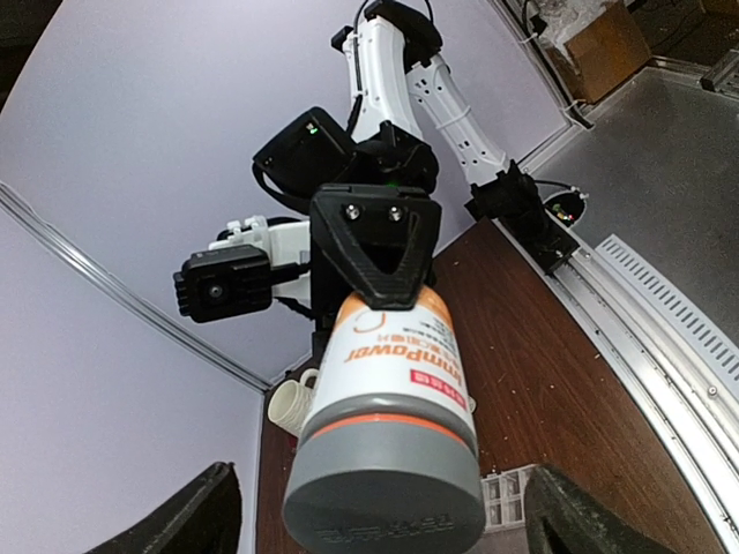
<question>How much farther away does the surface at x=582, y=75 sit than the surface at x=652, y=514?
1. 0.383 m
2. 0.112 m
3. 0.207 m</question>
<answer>1.</answer>
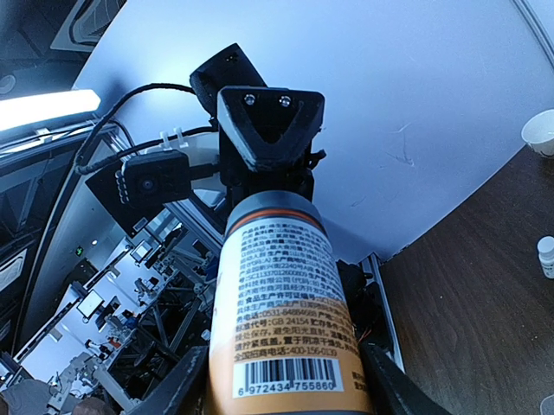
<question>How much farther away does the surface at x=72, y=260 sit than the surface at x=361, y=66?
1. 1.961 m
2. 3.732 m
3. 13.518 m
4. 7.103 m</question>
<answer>2.</answer>
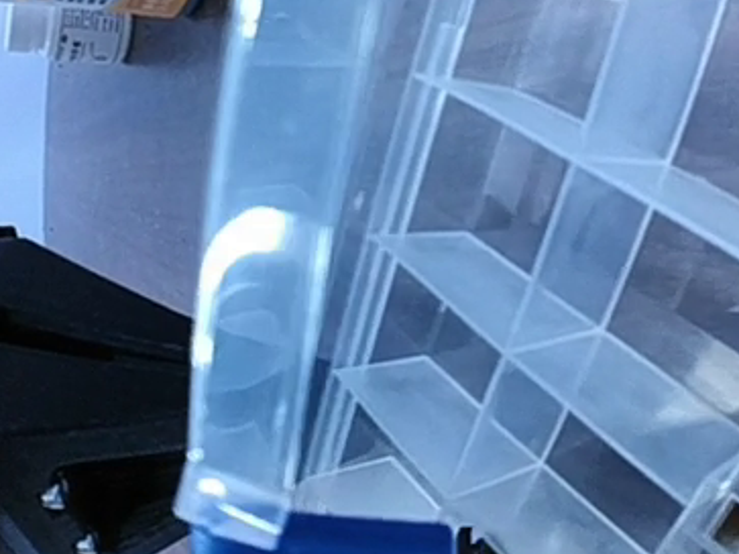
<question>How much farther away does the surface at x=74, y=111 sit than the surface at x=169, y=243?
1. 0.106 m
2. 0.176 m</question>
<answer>2.</answer>
